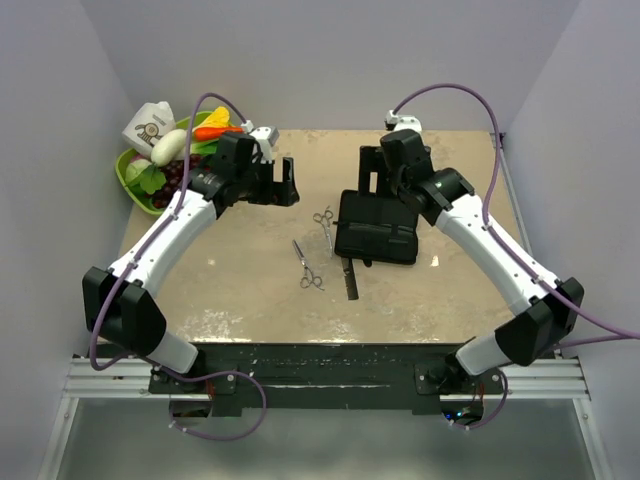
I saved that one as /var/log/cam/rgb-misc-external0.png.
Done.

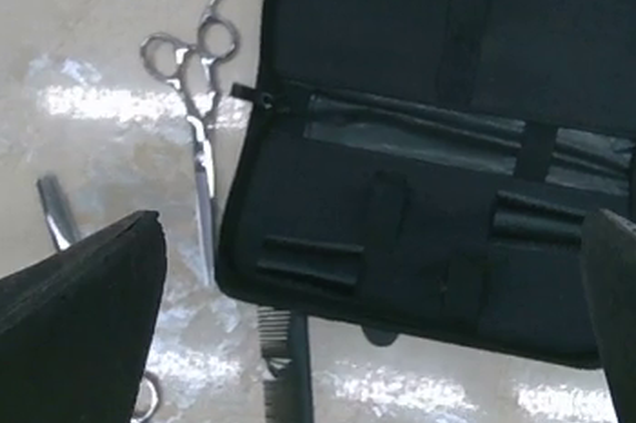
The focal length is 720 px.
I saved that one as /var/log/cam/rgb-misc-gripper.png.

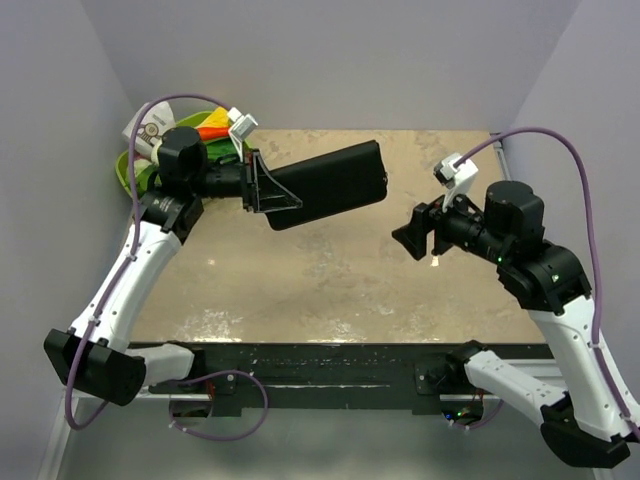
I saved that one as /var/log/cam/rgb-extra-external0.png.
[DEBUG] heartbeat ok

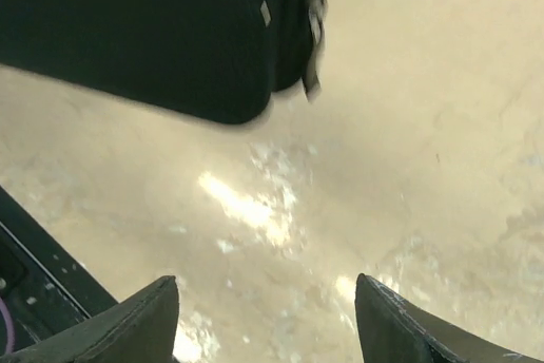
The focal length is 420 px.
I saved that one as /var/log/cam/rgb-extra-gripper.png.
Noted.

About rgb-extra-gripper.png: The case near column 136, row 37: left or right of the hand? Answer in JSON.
{"answer": "left"}
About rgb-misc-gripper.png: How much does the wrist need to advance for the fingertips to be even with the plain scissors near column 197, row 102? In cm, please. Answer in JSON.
{"answer_cm": 19.8}
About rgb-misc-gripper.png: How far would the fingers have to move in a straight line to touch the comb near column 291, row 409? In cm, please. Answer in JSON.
{"answer_cm": 28.6}
